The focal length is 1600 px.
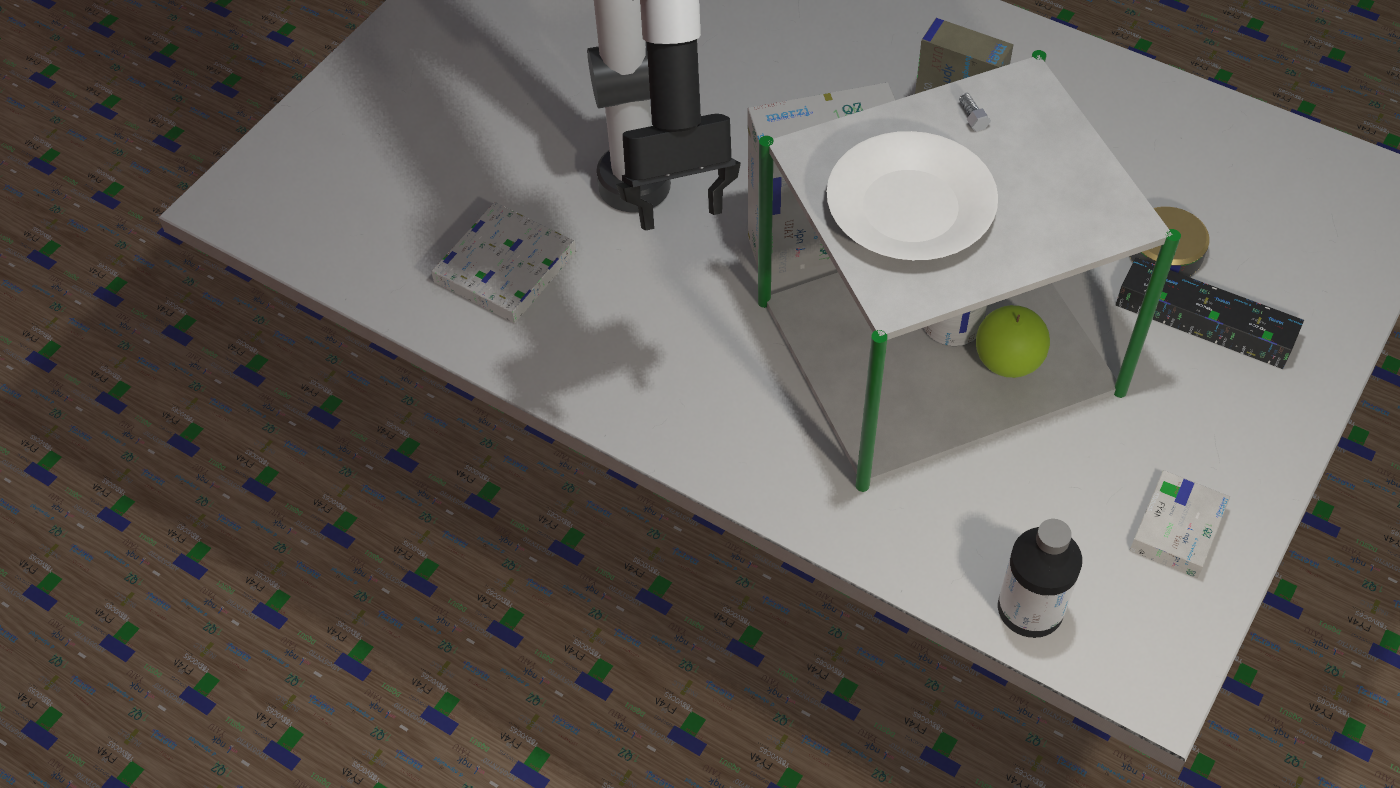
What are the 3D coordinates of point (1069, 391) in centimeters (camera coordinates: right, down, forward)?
(39.3, -0.3, 170.6)

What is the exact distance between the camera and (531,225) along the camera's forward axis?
1.840 metres

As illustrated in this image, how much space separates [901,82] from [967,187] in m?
0.494

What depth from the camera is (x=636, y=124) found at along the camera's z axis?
5.836 ft

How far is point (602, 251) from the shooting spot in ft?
6.048

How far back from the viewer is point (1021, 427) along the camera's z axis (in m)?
1.693

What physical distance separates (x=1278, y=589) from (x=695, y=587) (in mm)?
856

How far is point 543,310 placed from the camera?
1.798m

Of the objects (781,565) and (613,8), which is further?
(781,565)

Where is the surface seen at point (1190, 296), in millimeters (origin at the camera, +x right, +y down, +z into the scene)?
(532, -106, 1741)

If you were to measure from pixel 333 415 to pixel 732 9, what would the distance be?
96.5 centimetres

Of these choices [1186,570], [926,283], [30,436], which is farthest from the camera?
[30,436]

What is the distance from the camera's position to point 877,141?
5.087 feet

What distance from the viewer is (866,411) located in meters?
1.535

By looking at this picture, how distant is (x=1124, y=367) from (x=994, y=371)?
133 mm

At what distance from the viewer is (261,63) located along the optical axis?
3025 millimetres

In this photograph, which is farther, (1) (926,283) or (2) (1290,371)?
(2) (1290,371)
